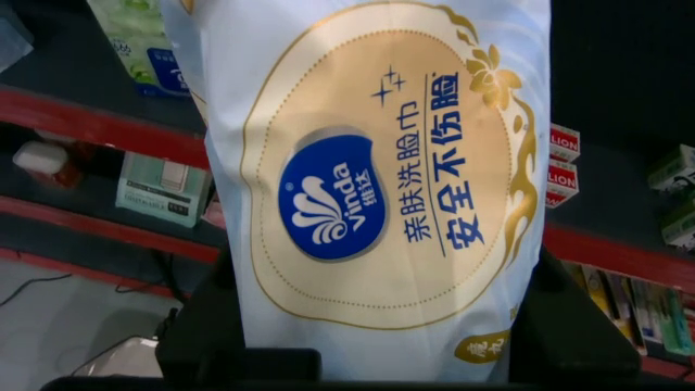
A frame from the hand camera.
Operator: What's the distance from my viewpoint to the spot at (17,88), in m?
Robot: 0.396 m.
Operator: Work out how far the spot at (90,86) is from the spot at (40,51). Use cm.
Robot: 8.7 cm.
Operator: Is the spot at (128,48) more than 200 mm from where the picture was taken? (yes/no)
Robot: Yes.
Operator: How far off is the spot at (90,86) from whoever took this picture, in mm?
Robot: 405 mm.
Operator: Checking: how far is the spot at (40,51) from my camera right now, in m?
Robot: 0.422 m.
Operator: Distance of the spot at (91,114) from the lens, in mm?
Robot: 392 mm.
